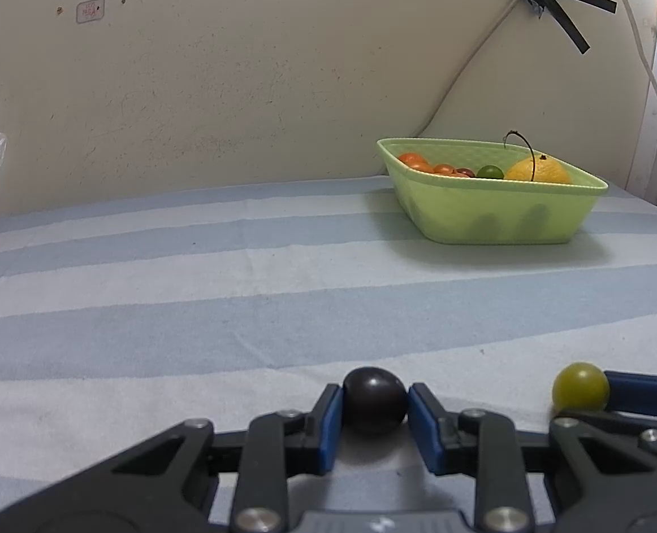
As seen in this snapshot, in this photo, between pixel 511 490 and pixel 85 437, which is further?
pixel 85 437

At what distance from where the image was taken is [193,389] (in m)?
0.172

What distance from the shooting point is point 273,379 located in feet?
0.585

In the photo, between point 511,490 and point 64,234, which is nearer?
point 511,490

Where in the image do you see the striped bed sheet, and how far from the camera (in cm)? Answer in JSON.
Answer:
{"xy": [201, 315], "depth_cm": 22.0}

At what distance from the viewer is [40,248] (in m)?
0.311

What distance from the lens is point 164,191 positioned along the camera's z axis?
0.437 m

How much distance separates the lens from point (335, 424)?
12.1 cm

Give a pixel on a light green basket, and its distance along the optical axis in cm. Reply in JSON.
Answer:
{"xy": [484, 216], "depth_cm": 27.5}

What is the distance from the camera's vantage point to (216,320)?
0.711 ft

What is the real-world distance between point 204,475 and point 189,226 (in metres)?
0.278

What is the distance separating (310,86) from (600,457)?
42.2 centimetres

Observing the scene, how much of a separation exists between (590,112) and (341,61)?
0.351 metres

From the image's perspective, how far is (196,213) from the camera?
14.37 inches

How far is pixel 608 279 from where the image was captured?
0.811 feet

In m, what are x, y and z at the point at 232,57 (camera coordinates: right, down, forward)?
(-0.103, -0.212, 0.384)

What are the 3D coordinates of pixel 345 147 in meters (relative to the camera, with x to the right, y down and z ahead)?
(0.017, -0.132, 0.454)

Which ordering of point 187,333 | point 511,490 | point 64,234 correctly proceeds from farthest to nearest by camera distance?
point 64,234
point 187,333
point 511,490

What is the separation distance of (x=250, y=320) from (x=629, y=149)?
0.616 meters
